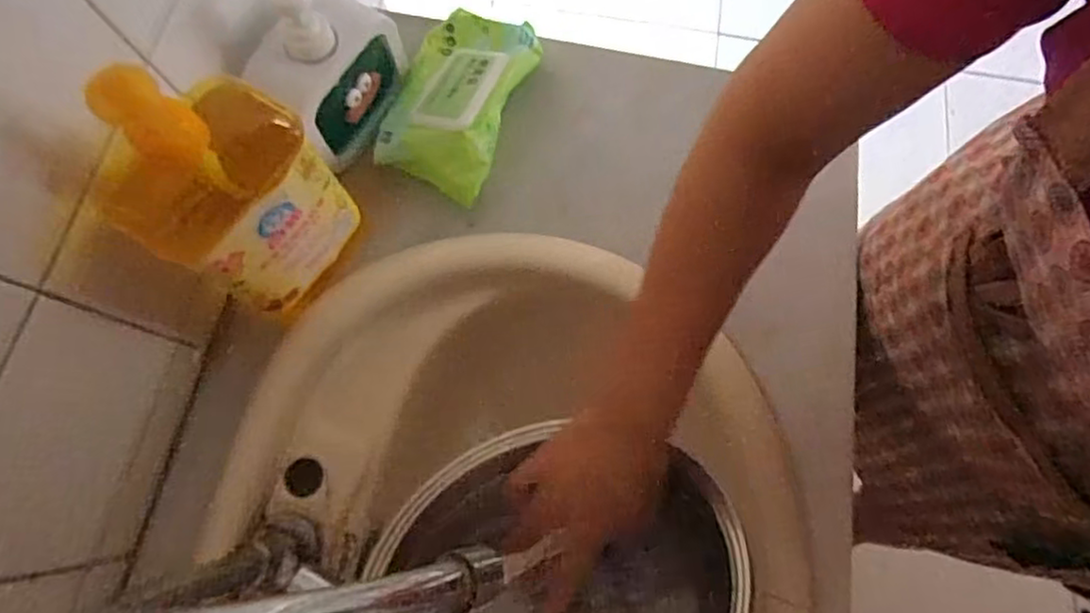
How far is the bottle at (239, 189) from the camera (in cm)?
43.7
